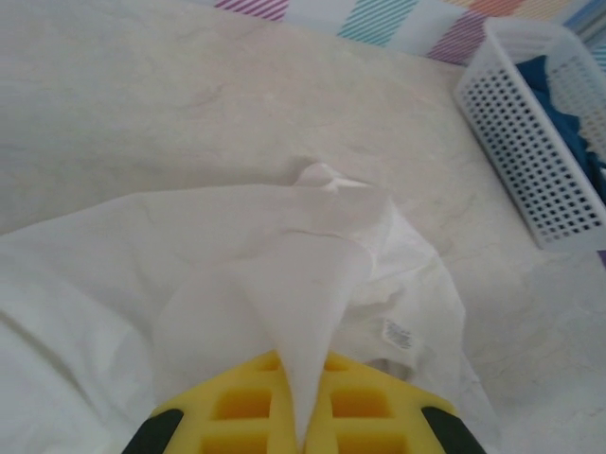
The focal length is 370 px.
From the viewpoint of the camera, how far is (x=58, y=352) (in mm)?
228

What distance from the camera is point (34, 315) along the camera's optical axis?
230mm

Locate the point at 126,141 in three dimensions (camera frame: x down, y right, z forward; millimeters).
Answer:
(-75, -148, 319)

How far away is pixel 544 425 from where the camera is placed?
39.3 centimetres

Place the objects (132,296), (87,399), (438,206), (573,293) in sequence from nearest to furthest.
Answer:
(87,399)
(132,296)
(438,206)
(573,293)

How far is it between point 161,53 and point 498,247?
0.455 meters

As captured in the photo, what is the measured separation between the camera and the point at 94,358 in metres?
0.232

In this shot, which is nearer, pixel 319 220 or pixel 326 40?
pixel 319 220

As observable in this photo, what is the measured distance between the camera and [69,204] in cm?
28.0

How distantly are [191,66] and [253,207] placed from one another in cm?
17.2

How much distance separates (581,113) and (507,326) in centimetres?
41.5

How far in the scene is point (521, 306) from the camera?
1.476 feet

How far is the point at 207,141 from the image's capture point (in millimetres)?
354

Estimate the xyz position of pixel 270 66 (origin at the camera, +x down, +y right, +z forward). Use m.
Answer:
(-0.187, -0.031, 0.428)

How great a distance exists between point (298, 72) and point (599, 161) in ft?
1.580

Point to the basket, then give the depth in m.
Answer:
(516, 132), 0.478 m

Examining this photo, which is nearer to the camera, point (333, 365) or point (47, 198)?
point (333, 365)

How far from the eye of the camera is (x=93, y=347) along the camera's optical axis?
23.4 cm
